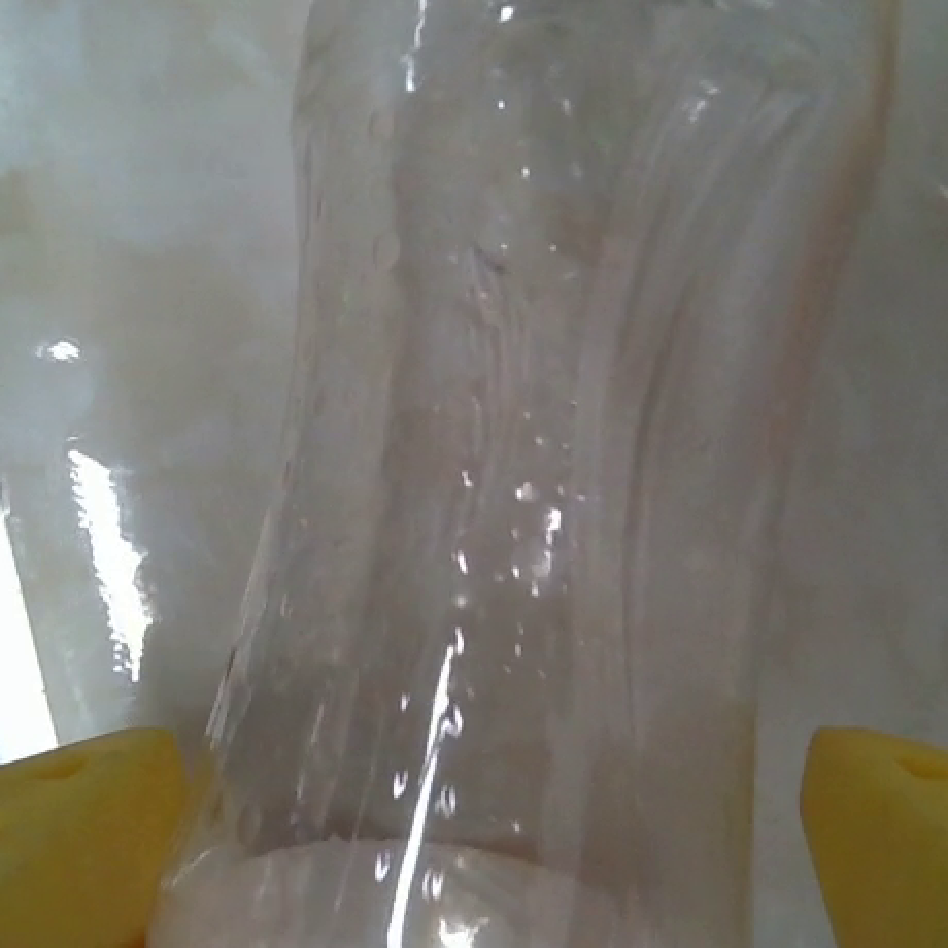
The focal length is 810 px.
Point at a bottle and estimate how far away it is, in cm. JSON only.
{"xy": [584, 174], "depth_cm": 12.2}
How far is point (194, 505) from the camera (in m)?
0.116
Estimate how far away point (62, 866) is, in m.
0.069
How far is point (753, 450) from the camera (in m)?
0.123
